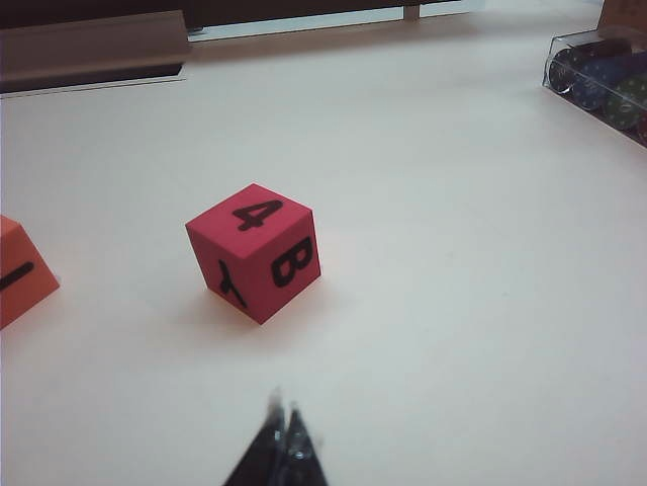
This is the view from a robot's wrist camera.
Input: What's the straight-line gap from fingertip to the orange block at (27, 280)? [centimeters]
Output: 25.2 cm
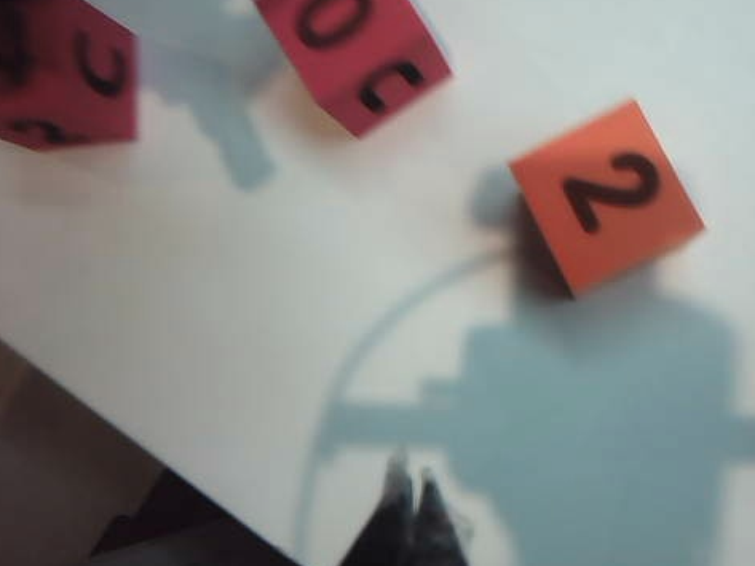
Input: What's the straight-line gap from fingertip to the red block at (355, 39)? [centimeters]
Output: 20.9 cm
